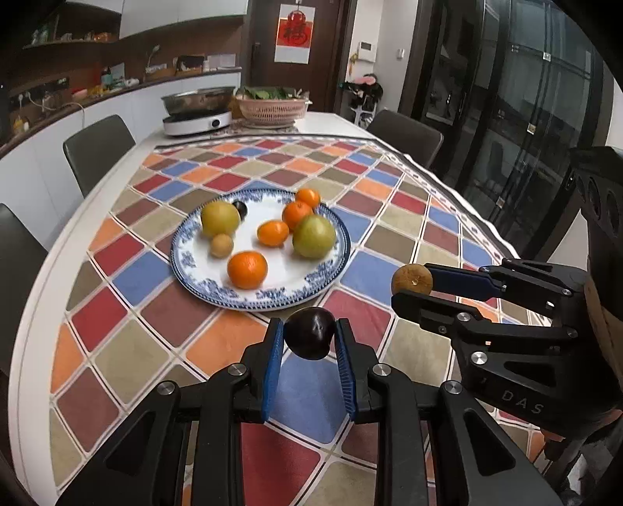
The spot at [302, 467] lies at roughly 12.7 cm from the camera.
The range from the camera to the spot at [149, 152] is 52.0 cm.
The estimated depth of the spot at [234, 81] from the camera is 136.1 cm.
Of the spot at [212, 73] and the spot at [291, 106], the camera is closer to the spot at [291, 106].
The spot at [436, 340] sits 21.4 cm from the camera.
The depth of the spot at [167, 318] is 19.9 cm.
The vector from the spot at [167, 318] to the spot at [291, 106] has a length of 69.1 cm.
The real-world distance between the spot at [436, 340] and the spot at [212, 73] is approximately 203.0 cm.
